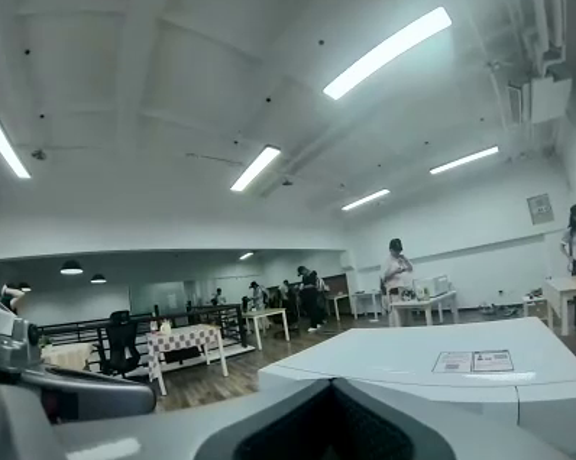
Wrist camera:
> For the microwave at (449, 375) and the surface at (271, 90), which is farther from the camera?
the surface at (271, 90)
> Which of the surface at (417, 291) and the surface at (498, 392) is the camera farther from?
the surface at (417, 291)
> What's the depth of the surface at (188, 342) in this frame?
about 2.63m
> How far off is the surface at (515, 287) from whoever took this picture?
about 2.80m
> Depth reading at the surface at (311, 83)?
about 2.68m
